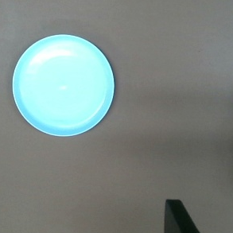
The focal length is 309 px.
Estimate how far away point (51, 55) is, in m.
0.57
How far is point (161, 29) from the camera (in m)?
0.57
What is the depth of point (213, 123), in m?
0.58
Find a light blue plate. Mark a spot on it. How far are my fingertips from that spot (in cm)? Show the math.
Where the fingertips would meet: pixel (73, 216), depth ≈ 16.4 cm
Light blue plate: pixel (63, 85), depth ≈ 57.7 cm
Forward = object depth − fingertip depth = 57.7 − 16.4 = 41.3 cm
Right of the fingertips ≈ -4.6 cm
Down from the fingertips ≈ -9.0 cm
Total distance = √(forward² + right² + down²) = √(41.3² + (-4.6)² + (-9.0)²) = 42.5 cm
